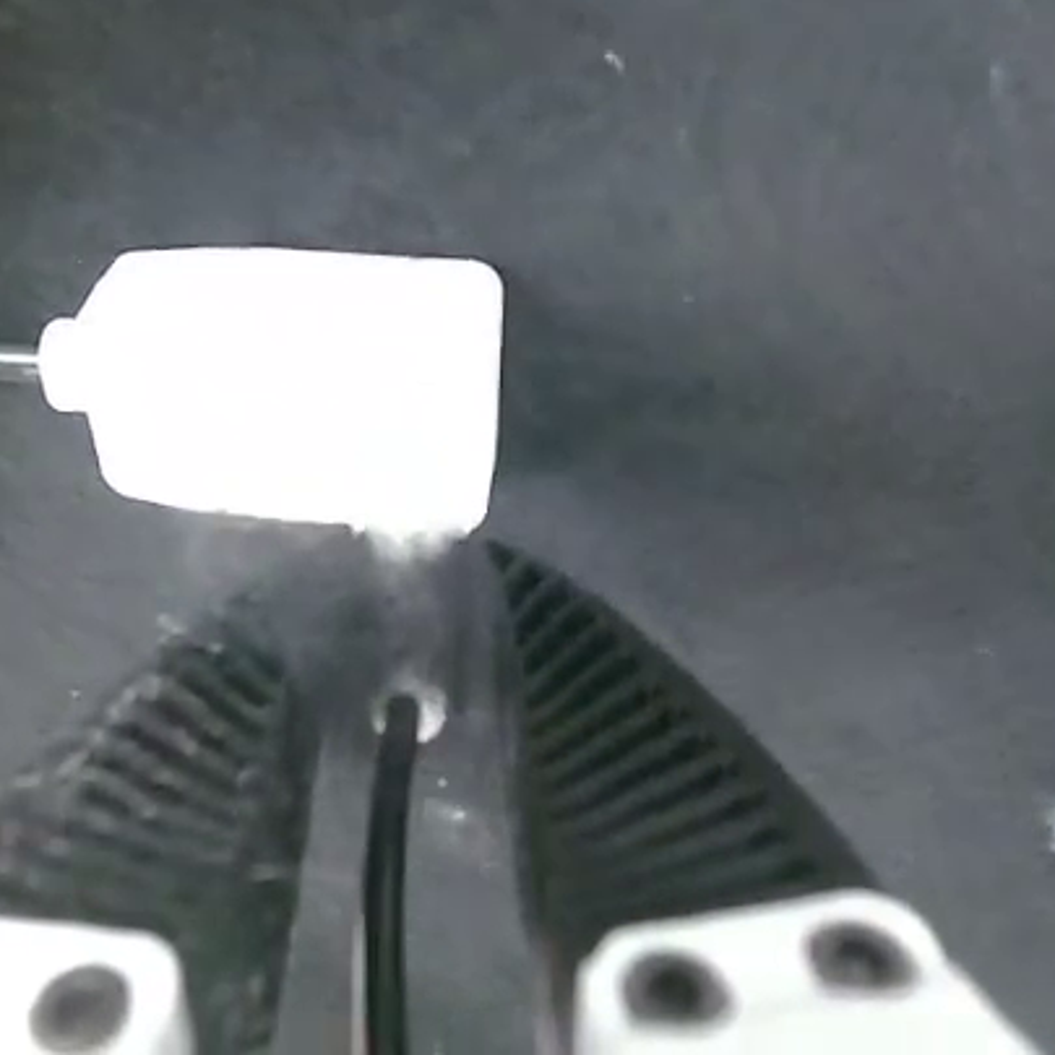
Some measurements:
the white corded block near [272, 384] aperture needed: 3.2 cm.
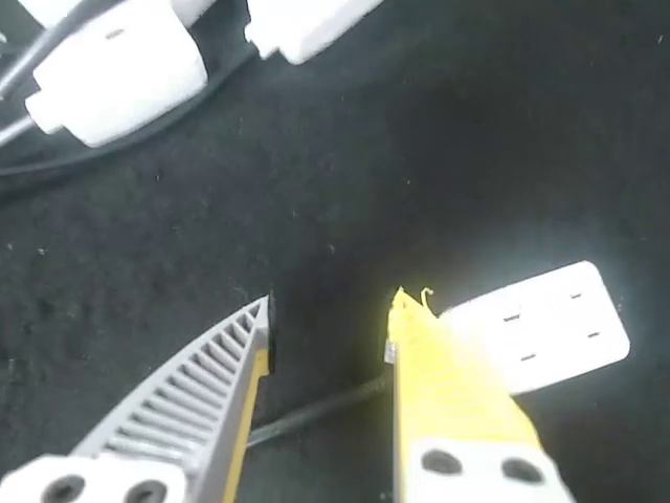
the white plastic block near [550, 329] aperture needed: 3.2 cm.
